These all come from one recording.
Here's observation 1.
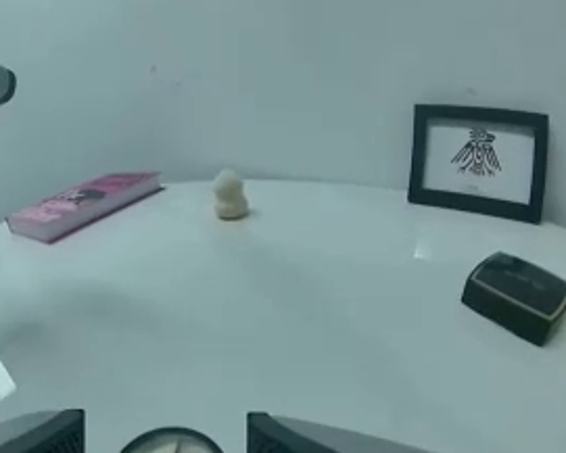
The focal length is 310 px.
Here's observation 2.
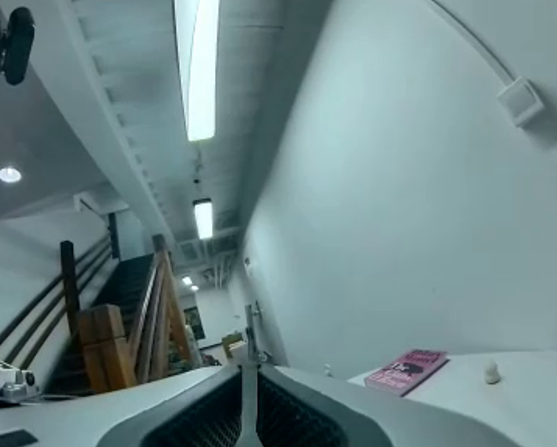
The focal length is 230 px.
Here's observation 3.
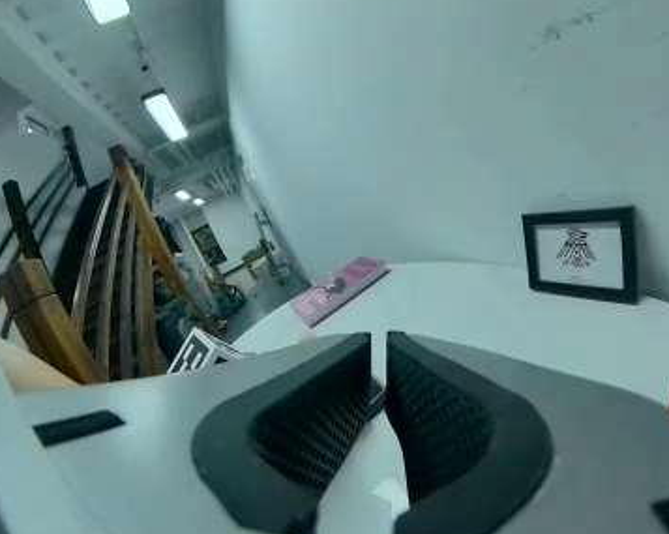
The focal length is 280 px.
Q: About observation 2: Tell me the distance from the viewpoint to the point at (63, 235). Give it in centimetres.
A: Around 262.9 cm.
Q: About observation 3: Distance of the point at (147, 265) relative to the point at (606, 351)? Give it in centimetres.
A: Around 303.1 cm.
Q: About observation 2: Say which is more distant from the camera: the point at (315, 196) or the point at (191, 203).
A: The point at (191, 203).
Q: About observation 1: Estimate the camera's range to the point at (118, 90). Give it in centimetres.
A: Around 61.0 cm.
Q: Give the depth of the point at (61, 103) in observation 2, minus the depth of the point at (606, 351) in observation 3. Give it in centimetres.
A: 68.6 cm.
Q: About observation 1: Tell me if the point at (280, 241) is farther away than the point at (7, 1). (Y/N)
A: N.
